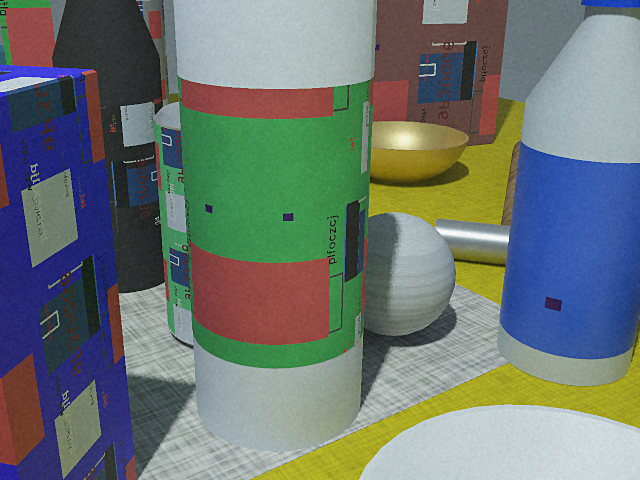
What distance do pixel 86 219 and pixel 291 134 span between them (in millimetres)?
75

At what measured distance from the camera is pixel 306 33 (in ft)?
0.77

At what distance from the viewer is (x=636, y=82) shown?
0.30 m

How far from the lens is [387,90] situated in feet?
2.40

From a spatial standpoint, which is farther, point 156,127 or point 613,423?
point 156,127

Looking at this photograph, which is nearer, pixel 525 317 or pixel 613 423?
pixel 613 423

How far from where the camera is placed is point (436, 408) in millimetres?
326

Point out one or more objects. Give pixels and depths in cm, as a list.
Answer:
- bowl (413,161): 62.1 cm

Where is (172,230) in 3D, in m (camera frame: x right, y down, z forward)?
(-0.073, -0.005, 0.351)

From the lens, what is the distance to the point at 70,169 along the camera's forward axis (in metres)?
0.21

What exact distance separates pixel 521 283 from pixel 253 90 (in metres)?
0.18

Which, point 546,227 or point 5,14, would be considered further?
point 5,14

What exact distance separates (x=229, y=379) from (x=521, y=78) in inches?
225.27

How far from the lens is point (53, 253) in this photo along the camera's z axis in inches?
8.13

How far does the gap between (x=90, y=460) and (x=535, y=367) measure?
8.49 inches

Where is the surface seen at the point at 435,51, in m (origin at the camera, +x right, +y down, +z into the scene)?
(0.121, -0.198, 0.740)

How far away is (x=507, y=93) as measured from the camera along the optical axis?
493.3cm

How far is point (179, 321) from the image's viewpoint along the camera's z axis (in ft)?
1.21
